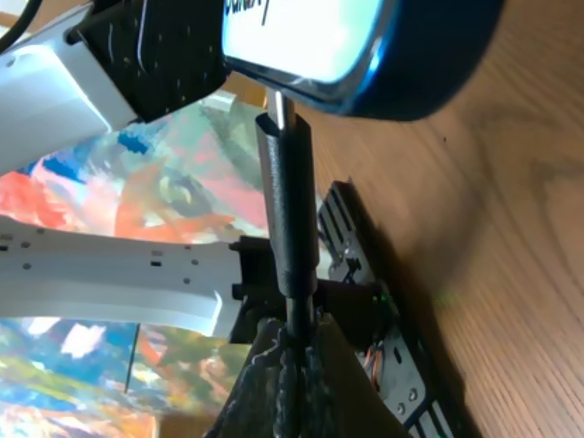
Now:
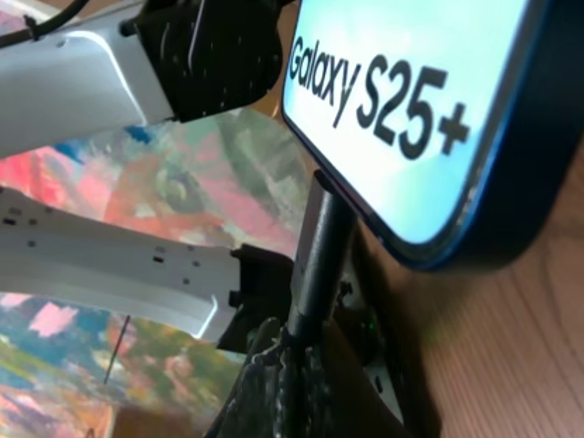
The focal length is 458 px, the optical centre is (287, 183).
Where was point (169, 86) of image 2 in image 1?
[126, 87]
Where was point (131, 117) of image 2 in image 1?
[95, 125]
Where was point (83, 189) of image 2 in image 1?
[90, 208]
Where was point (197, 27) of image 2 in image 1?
[143, 19]
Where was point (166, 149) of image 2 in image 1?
[164, 156]
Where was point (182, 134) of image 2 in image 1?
[176, 139]
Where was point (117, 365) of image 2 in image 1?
[153, 375]
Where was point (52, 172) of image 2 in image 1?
[57, 196]
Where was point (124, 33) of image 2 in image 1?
[70, 41]
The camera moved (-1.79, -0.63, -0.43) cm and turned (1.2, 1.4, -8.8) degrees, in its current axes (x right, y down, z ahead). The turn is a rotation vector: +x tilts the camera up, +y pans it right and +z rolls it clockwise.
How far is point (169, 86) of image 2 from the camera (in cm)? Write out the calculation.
Match in image 1: (126, 87)
Lens distortion: small
Without the rotation = (126, 87) rotated by (-1.2, -1.4, 8.8) degrees = (130, 72)
Shift in x = 130 - 169 = -39 px
Pixels from centre = 130 - 287 = -157 px
Depth = (focal length * move right - pixels from centre * move ahead) / shift = (458 * (-1.79) - (-157) * (-0.43)) / (-39) = (-819.82 - 67.51) / (-39) = -887.33 / (-39) = 22.8 cm
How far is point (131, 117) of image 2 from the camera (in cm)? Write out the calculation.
Match in image 1: (95, 125)
Lens distortion: small
Without the rotation = (95, 125) rotated by (-1.2, -1.4, 8.8) degrees = (93, 104)
Shift in x = 93 - 131 = -38 px
Pixels from centre = 93 - 287 = -194 px
Depth = (focal length * move right - pixels from centre * move ahead) / shift = (458 * (-1.79) - (-194) * (-0.43)) / (-38) = (-819.82 - 83.42) / (-38) = -903.24 / (-38) = 23.8 cm
